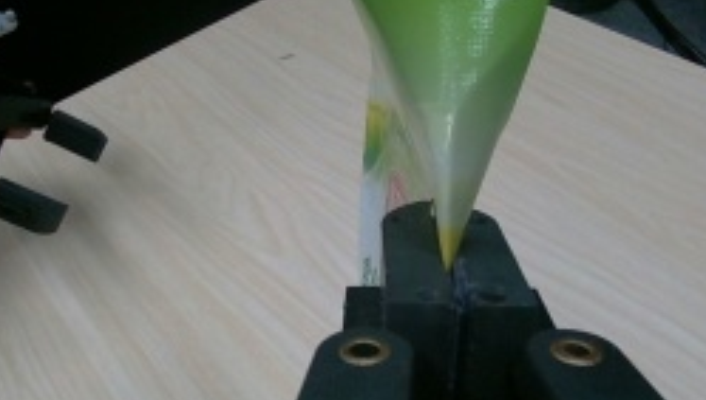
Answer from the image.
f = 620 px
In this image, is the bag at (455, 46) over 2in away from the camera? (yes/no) yes
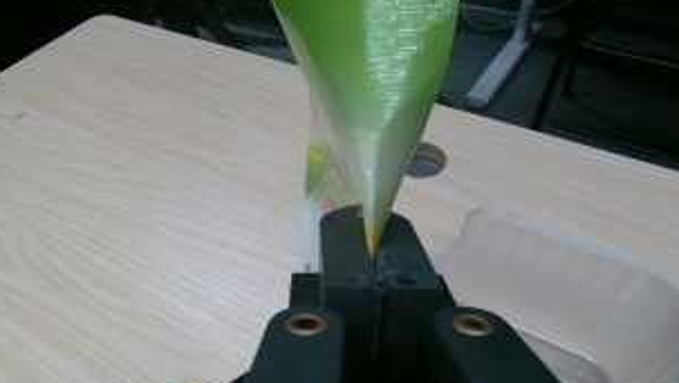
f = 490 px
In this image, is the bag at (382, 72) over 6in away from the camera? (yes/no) no
